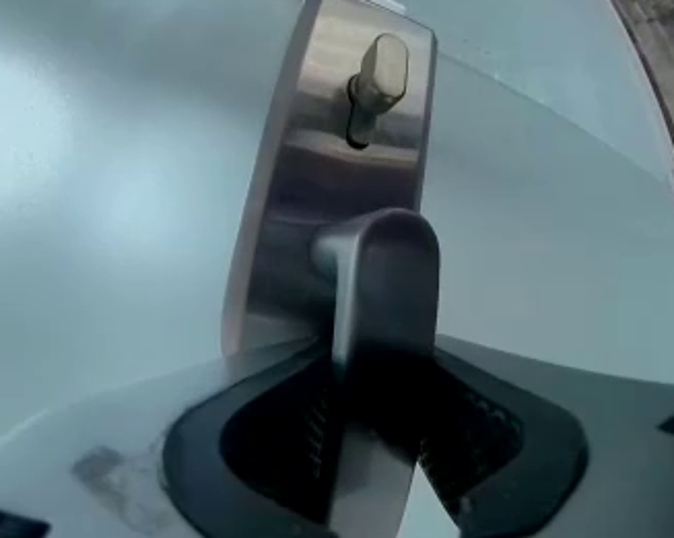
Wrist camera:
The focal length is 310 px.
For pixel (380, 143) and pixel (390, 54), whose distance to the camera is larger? Pixel (380, 143)
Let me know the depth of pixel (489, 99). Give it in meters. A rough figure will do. 0.31 m
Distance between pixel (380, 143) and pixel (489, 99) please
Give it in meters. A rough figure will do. 0.30 m
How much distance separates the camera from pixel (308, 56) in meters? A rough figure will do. 0.11 m
